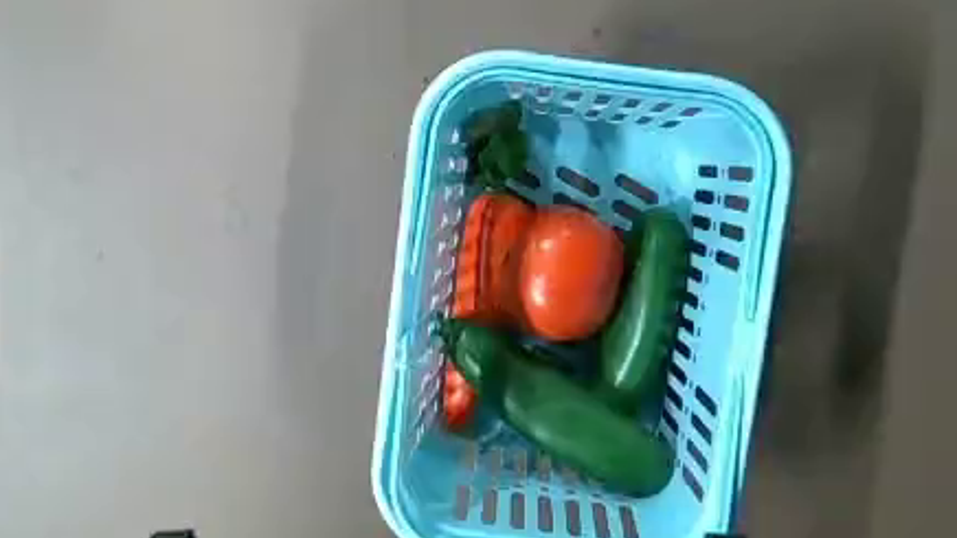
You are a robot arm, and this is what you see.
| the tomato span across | 0.066 m |
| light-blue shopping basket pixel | (600, 75) |
